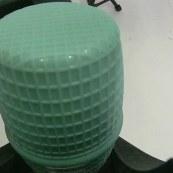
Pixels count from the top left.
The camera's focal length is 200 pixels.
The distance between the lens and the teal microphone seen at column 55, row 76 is 5.5 cm.
